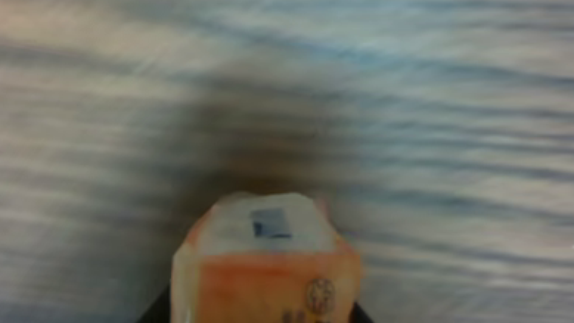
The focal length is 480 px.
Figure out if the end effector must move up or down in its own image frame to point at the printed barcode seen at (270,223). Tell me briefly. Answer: The gripper should go up.
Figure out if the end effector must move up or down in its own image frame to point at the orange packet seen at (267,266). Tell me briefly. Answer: The gripper should go up.
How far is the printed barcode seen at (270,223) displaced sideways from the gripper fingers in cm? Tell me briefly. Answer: Estimate: 0.2 centimetres right.
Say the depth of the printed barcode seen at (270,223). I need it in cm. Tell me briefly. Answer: I'd say 8.0 centimetres.
